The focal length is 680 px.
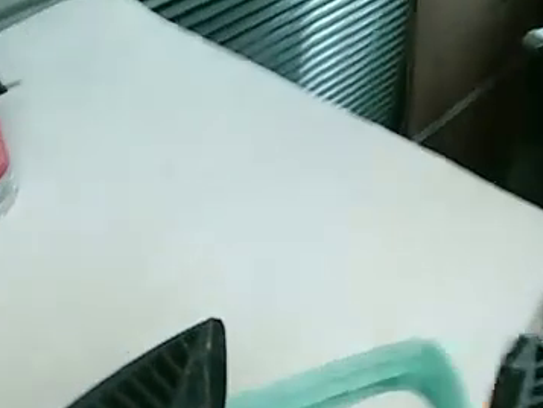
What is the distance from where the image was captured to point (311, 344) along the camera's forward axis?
1.405ft

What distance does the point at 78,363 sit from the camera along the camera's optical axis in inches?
16.30

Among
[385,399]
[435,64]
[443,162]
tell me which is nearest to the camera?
[385,399]

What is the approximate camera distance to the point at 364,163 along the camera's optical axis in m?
0.562

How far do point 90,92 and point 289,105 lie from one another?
0.183 m

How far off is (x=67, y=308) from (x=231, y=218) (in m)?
0.136

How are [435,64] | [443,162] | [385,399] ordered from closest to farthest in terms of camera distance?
[385,399] < [443,162] < [435,64]

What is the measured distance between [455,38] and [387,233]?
3.402 feet

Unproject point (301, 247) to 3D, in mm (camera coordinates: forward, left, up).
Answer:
(491, -22, -31)

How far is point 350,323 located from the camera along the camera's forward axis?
0.441m

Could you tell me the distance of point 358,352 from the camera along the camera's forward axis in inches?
16.70

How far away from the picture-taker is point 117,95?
2.071 feet

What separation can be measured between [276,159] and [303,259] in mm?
114

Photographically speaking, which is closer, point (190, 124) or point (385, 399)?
point (385, 399)

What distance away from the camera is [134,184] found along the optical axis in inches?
21.20

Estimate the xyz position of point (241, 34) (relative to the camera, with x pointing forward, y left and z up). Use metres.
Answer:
(1.042, 0.046, 0.255)

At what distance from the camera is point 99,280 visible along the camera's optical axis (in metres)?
0.463

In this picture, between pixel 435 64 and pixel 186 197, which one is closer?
pixel 186 197

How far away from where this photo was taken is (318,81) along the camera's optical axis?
1.230 metres

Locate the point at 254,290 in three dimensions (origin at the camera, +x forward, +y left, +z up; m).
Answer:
(0.460, 0.011, -0.058)

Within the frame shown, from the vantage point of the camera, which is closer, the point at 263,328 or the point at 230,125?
the point at 263,328

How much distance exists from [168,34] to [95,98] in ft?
0.433

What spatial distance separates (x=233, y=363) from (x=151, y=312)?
0.067 m
